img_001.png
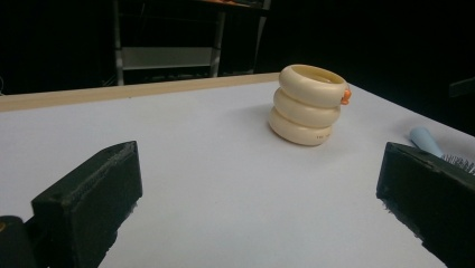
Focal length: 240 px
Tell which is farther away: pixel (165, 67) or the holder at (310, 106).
pixel (165, 67)
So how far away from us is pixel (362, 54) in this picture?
roughly 106.3 centimeters
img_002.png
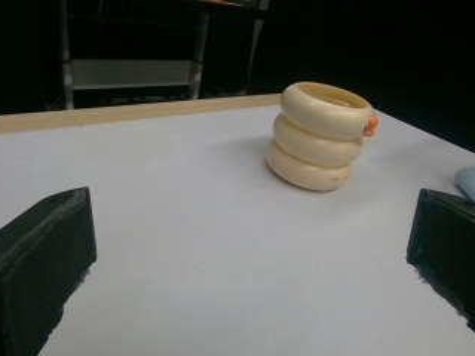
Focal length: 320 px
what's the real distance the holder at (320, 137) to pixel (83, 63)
roughly 154.6 centimeters
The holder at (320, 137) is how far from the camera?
roughly 33.4 centimeters
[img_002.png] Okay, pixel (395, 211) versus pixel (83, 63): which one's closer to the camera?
pixel (395, 211)
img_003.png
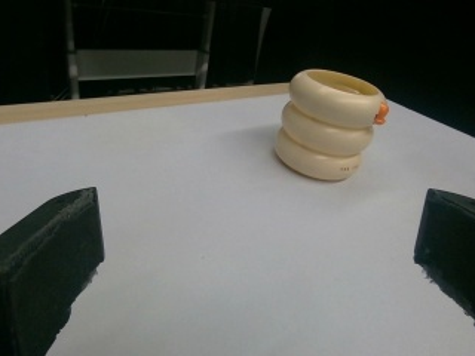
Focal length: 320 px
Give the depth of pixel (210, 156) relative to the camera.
roughly 36.2 centimeters
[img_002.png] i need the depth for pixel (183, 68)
roughly 187.9 centimeters
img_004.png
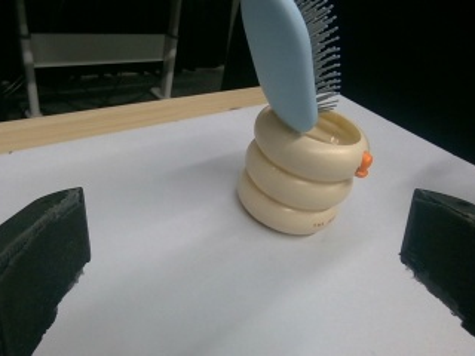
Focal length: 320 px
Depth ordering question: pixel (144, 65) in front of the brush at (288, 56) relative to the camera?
no
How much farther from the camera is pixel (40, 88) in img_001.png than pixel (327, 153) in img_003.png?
89.8 centimeters
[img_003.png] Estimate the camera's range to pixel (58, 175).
roughly 28.7 centimeters
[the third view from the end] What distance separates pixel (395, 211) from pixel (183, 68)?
roughly 172.6 centimeters
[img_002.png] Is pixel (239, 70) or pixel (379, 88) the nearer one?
pixel (379, 88)
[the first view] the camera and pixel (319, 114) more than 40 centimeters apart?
no
